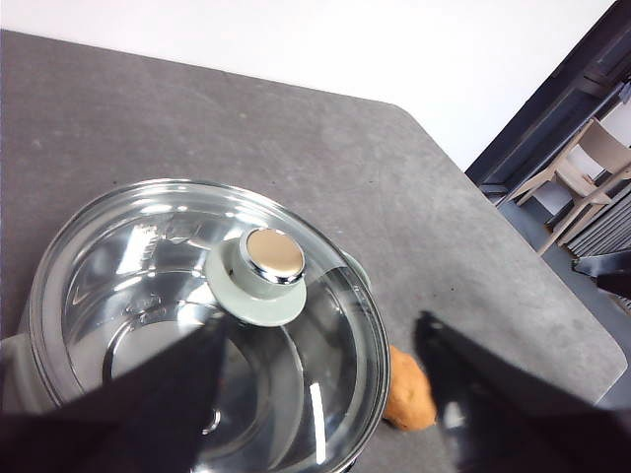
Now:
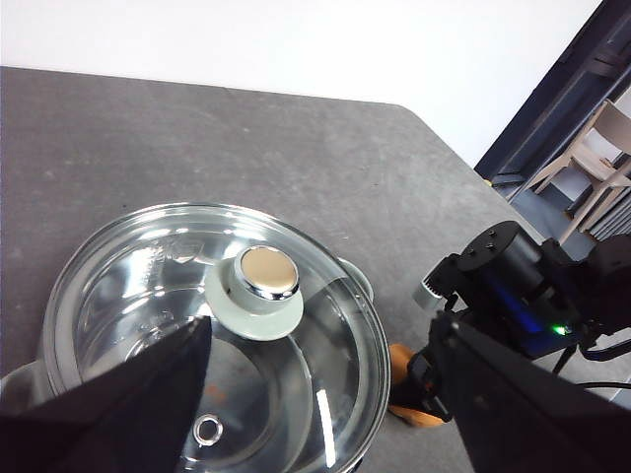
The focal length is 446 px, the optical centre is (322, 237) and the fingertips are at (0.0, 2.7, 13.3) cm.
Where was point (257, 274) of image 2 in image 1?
[263, 256]
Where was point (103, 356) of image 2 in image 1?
[87, 335]
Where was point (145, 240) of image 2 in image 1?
[143, 215]
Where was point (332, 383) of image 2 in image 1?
[326, 377]
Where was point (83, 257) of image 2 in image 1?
[75, 228]
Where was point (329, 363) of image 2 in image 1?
[323, 355]
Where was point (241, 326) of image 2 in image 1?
[241, 310]
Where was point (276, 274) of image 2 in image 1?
[282, 257]
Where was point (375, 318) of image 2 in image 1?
[374, 311]
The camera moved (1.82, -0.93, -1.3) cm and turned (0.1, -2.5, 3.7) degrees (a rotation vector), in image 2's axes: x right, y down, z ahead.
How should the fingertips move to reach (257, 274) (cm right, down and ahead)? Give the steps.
Same point in image 1: (263, 256)
Lens distortion: small
Corrected for the turn = (263, 256) rotated by (-0.1, 2.5, -3.7) degrees = (284, 260)
Shift in x = 284 - 257 = 27 px
Pixels from centre = 284 - 322 = -38 px
Depth = (focal length × move right - pixels from centre × move ahead) / shift = (446 × 1.82 - (-38) × (-1.3)) / 27 = (811.72 - 49.4) / 27 = 762.32 / 27 = 28.2 cm
Right of the camera = (x - centre x) × depth / focal length = (257 - 322) × 28.2 / 446 = -4.1 cm
Down from the camera = (y - centre y) × depth / focal length = (274 - 237) × 28.2 / 446 = 2.3 cm
From the fingertips = (right, down, depth) - fingertips = (-4.1, 2.3, 28.2) - (0.0, 2.7, 13.3) = (-4.1, -0.4, 14.9) cm
Would closing now pinch that exact spot? no
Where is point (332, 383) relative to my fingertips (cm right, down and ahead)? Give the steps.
Same point in image 1: (326, 377)
Lens distortion: small
Corrected for the turn = (326, 377) rotated by (-0.1, 2.5, -3.7) degrees = (355, 377)
Shift in x = 355 - 332 = 23 px
Pixels from centre = 355 - 322 = 33 px
Depth = (focal length × move right - pixels from centre × move ahead) / shift = (446 × 1.82 - 33 × (-1.3)) / 23 = (811.72 - (-42.9)) / 23 = 854.62 / 23 = 37.2 cm
Right of the camera = (x - centre x) × depth / focal length = (332 - 322) × 37.2 / 446 = 0.8 cm
Down from the camera = (y - centre y) × depth / focal length = (383 - 237) × 37.2 / 446 = 12.2 cm
From the fingertips = (right, down, depth) - fingertips = (0.8, 12.2, 37.2) - (0.0, 2.7, 13.3) = (0.8, 9.5, 23.9) cm
Would closing now pinch that exact spot? no
